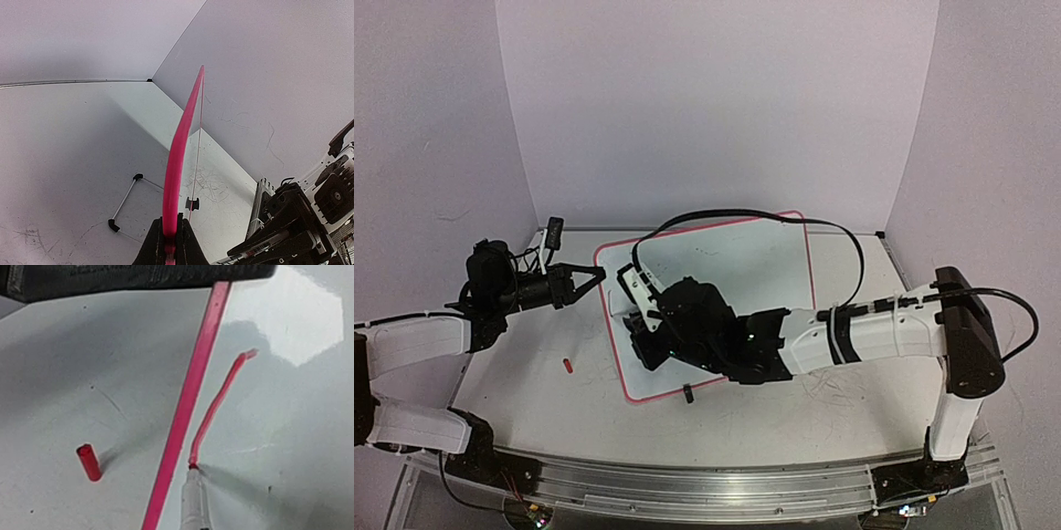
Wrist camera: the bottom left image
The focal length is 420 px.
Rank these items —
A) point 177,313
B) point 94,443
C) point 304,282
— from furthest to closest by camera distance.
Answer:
point 177,313 → point 94,443 → point 304,282

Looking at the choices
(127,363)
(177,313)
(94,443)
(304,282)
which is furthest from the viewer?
(177,313)

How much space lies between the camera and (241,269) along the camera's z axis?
0.378ft

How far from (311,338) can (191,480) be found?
59 millimetres

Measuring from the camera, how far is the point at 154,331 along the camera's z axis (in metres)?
0.457

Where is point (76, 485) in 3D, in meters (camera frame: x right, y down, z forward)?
(-0.084, 0.074, 0.337)

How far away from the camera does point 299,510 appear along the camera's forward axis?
132 mm

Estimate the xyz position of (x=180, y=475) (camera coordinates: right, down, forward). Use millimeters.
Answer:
(1, 28, 148)

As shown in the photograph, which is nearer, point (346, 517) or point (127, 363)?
point (346, 517)

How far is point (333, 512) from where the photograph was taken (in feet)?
0.419

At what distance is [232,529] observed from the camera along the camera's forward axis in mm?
144

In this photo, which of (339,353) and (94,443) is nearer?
(339,353)

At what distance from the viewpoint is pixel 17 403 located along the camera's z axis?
1.303 feet

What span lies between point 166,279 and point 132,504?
24.1 cm

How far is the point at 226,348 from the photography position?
0.130 m

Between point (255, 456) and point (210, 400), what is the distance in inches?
0.95

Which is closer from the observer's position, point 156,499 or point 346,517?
point 346,517

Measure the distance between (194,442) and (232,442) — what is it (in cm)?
1.4

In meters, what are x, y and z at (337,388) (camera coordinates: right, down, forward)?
(0.048, -0.002, 0.119)

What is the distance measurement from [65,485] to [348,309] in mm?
285

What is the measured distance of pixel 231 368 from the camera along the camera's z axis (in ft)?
0.431

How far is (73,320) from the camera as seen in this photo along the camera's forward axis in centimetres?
47.6
